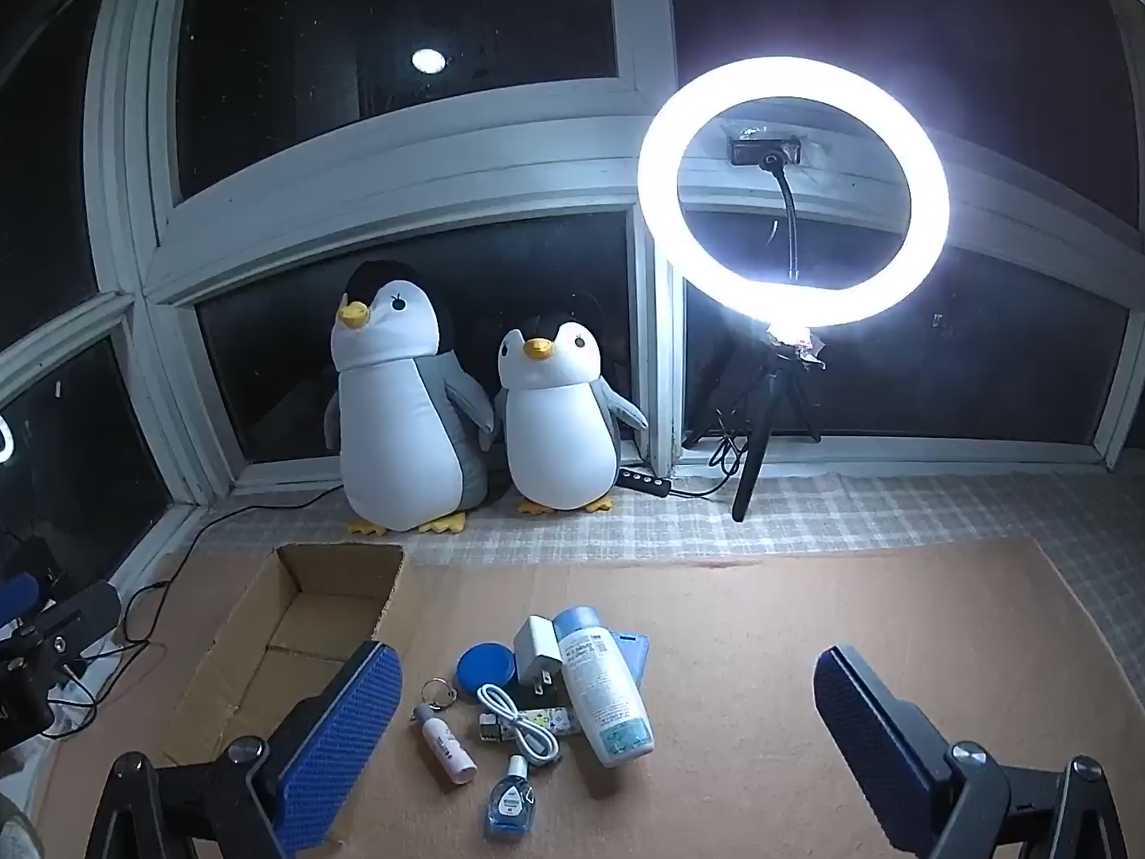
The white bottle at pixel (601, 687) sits 13 inches from the camera.
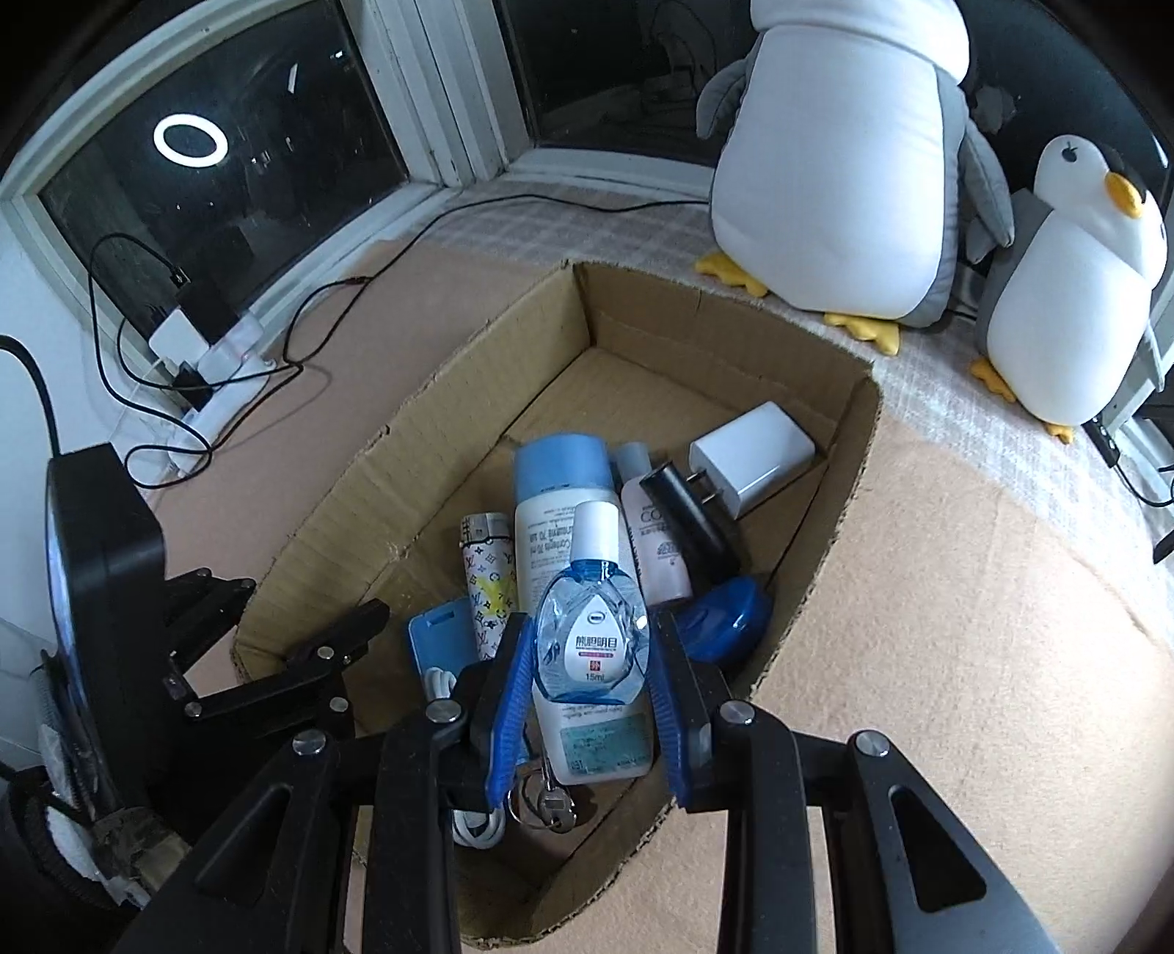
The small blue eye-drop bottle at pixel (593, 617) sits 4 inches from the camera.
